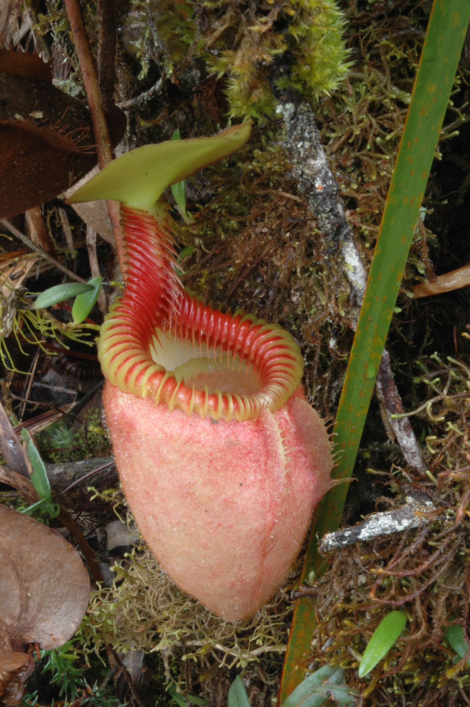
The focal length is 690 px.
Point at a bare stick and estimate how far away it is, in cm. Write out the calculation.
Pixel: (339, 243)
Edges: (291, 104), (421, 469)
Apparent span = √((421 - 291)² + (469 - 104)²) = 387 px
Real span ≈ 13.9 cm
Distance from the camera = focal length · real span / apparent span = 690 · 13.9 / 387 = 24.8 cm
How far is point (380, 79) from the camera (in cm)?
24.5
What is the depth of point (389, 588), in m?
0.240
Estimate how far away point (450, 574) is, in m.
0.235
